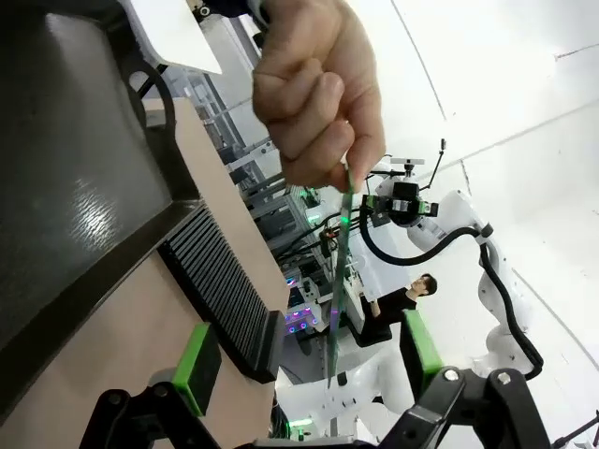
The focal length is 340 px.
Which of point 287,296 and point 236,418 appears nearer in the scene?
point 236,418

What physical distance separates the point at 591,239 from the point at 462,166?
211.5cm

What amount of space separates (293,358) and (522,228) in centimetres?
369.7

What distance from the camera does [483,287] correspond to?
0.791 meters

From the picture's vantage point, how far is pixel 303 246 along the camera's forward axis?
2.436 meters

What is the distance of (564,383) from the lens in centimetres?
218.3

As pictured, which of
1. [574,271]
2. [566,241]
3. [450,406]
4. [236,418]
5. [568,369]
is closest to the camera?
[450,406]

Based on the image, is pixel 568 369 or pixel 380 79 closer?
pixel 568 369

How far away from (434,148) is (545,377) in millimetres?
3013

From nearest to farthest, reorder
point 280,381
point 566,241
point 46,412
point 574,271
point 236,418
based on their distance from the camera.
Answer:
point 46,412
point 236,418
point 280,381
point 574,271
point 566,241

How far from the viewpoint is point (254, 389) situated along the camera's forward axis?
538mm

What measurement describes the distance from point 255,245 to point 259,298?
18.4 centimetres

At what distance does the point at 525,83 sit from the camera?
3547mm

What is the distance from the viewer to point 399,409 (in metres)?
0.733

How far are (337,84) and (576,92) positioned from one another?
218.53 inches

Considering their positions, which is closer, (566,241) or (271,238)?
(271,238)

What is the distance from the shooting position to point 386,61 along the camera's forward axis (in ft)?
11.995

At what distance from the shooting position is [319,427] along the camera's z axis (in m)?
0.806

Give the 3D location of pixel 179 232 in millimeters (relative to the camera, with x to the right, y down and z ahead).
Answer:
(-182, 5, 490)

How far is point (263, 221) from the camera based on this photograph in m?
2.614

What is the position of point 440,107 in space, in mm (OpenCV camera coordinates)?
(1765, -1537, 3824)

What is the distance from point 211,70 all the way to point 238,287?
0.836 meters

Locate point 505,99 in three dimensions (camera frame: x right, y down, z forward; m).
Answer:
(2.726, -1.718, 3.681)
